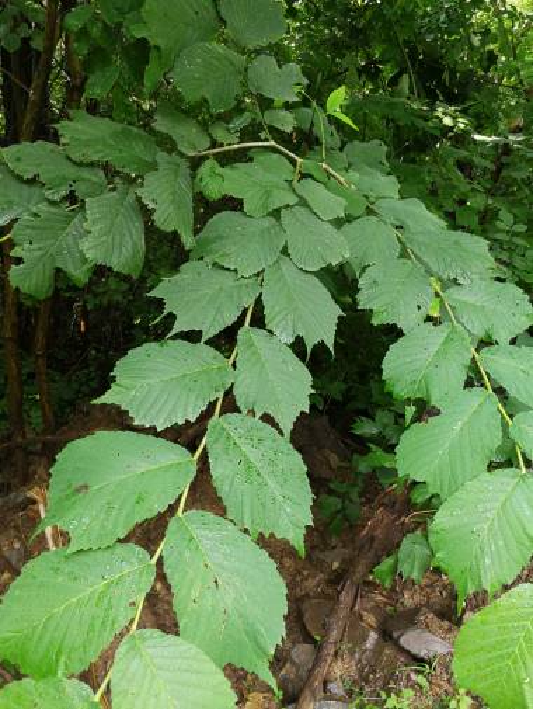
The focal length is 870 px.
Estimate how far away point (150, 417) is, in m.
0.77
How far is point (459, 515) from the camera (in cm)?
69.4
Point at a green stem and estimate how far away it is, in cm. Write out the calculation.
Location: (181, 503)
Endpoints: (100, 699), (254, 301)
Span in the image = sqrt((254 - 100)**2 + (699 - 301)**2) = 427 px
True span ~ 33.8 cm
Distance = focal length * true span / span in the image = 870 * 33.8 / 427 = 68.9 cm
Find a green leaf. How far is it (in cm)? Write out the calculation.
Location: (225, 591)
Endpoints: (185, 514), (272, 685)
Span in the image = sqrt((272 - 185)**2 + (685 - 514)**2) = 192 px
True span ~ 14.5 cm
Distance = focal length * true span / span in the image = 870 * 14.5 / 192 = 65.7 cm
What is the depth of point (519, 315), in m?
0.88
